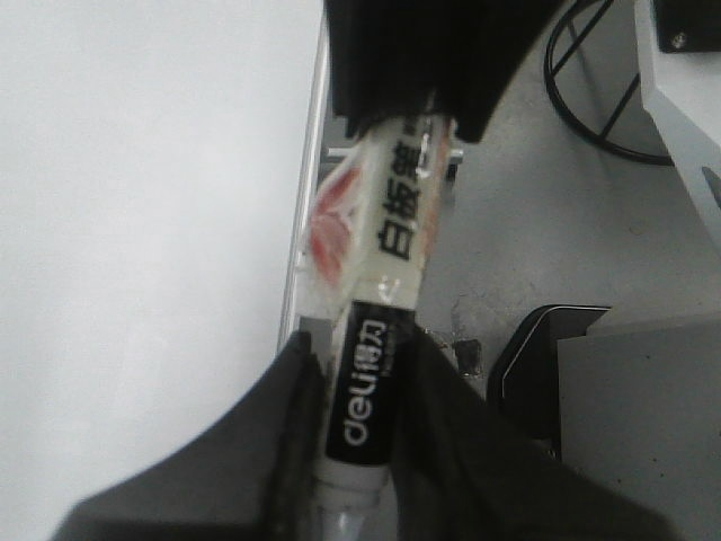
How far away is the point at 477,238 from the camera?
116.6 centimetres

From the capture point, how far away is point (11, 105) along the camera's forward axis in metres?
0.276

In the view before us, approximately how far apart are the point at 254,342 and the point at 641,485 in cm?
47.5

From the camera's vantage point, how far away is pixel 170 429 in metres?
0.318

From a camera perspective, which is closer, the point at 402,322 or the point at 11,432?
the point at 402,322

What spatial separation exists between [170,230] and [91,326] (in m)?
0.073

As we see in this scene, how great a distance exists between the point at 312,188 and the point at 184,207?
11.7 cm

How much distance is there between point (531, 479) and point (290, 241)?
1.176 ft

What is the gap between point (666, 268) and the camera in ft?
3.691

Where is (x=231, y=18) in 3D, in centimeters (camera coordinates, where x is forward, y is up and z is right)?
(40.1, 16.4, -9.4)

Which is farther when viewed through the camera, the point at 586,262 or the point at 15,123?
the point at 586,262

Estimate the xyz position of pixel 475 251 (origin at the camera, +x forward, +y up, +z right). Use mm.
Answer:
(1155, -13, 239)

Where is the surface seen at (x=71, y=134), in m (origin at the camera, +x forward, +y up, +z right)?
(0.297, 0.059, -0.155)

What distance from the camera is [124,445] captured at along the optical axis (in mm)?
297

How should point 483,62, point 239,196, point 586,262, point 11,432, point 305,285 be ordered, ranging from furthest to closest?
point 586,262, point 239,196, point 11,432, point 305,285, point 483,62

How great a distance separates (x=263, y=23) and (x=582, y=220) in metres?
0.926

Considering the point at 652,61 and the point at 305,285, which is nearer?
the point at 305,285

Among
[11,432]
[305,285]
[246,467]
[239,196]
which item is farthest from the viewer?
[239,196]

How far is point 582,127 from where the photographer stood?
1251mm

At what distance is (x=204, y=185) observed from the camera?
36.2 centimetres

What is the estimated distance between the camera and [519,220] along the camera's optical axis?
117.6cm

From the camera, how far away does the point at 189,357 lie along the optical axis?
335 mm

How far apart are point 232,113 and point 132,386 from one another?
0.193 metres
